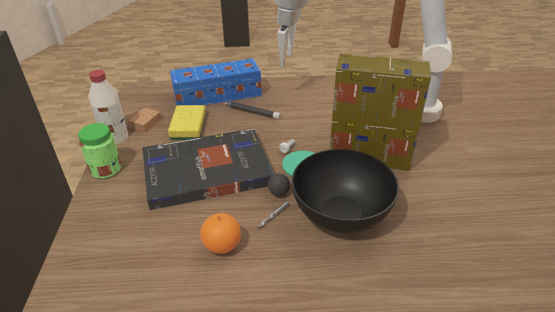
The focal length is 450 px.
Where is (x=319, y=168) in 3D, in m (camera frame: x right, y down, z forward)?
(0.079, 0.024, 0.848)

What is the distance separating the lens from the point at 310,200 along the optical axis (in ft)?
2.70

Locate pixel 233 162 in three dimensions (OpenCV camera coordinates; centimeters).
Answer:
(-8.7, 1.3, 89.1)

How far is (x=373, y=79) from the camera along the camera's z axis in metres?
0.80

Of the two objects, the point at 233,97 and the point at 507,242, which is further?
the point at 233,97

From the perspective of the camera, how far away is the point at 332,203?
829mm

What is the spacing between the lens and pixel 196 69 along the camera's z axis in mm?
1101

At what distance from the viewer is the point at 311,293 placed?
684 millimetres

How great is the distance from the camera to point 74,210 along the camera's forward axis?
828mm

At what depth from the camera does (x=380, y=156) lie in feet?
2.95

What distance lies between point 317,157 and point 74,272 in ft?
1.50

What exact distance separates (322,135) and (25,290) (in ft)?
2.82

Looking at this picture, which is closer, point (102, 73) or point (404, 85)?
point (404, 85)

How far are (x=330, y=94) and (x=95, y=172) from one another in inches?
23.24

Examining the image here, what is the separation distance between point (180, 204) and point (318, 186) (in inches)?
10.29

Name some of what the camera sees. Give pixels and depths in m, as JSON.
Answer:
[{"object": "bowl", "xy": [344, 190], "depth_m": 0.852}, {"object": "box", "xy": [144, 119], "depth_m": 1.021}, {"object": "sponge", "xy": [187, 122], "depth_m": 1.004}, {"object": "ball", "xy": [279, 184], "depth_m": 0.824}]

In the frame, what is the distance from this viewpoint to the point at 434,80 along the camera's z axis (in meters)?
0.98
